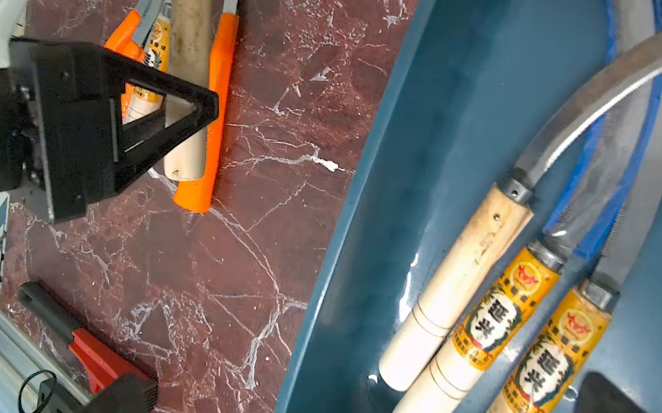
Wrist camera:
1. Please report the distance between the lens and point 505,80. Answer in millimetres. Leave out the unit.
223
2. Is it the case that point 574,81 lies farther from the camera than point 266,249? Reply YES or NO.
NO
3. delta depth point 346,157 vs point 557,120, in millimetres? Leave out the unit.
83
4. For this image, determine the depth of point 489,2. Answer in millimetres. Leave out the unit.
202
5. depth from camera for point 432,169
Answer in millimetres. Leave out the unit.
242
